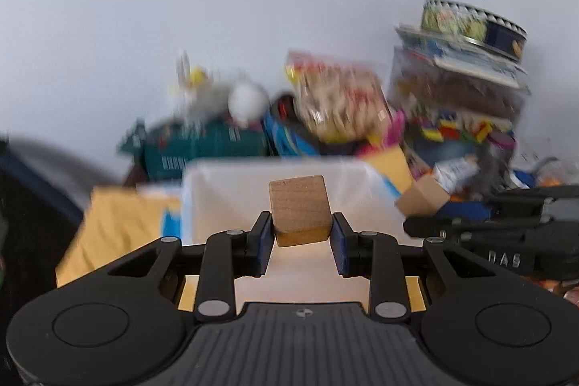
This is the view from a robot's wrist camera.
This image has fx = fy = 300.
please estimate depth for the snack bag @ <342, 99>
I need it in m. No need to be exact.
0.65 meters
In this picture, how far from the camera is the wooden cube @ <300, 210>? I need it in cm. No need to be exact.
14 centimeters
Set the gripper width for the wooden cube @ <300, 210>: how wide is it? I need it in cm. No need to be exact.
3 centimeters
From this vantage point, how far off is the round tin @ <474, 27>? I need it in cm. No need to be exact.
48 centimeters
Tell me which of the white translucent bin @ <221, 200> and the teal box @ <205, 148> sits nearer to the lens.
The white translucent bin
